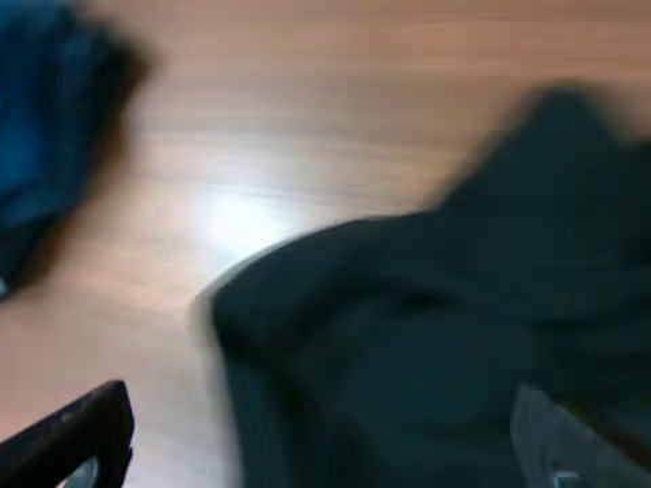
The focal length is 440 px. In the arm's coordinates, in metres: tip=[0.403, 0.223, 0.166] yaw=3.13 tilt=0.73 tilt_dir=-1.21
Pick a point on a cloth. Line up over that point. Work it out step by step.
Cloth: at (15, 72)
Going straight down, the gripper lands at: (426, 371)
Error right in the picture ≈ -0.276 m
Error up in the picture ≈ 0.206 m
Picture right, in the arm's axes = (cos(yaw), sin(yaw)) = (cos(3.13), sin(3.13)) = (-1.000, 0.012)
Picture up, in the arm's axes = (-sin(yaw), cos(yaw)) = (-0.012, -1.000)
Move = error right × picture right + error up × picture up = -0.276 × (-1.000, 0.012) + 0.206 × (-0.012, -1.000) = (0.274, -0.209) m
Goal = tip + move = (0.403, 0.223) + (0.274, -0.209) = (0.677, 0.014) m
Length of the move = √(0.274² + (-0.209)²) = 0.345 m
Lined up before the move (within 0.02 m)? 0.345 ≥ 0.02, so no
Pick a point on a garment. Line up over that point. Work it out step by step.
Garment: at (573, 283)
Going straight down, the gripper lands at: (426, 371)
Error right in the picture ≈ 0.081 m
Error up in the picture ≈ 0.047 m
Picture right, in the arm's axes = (cos(yaw), sin(yaw)) = (cos(3.13), sin(3.13)) = (-1.000, 0.012)
Picture up, in the arm's axes = (-sin(yaw), cos(yaw)) = (-0.012, -1.000)
Move = error right × picture right + error up × picture up = 0.081 × (-1.000, 0.012) + 0.047 × (-0.012, -1.000) = (-0.082, -0.046) m
Goal = tip + move = (0.403, 0.223) + (-0.082, -0.046) = (0.321, 0.177) m
Length of the move = √((-0.082)² + (-0.046)²) = 0.094 m
Lined up before the move (within 0.02 m)? 0.094 ≥ 0.02, so no
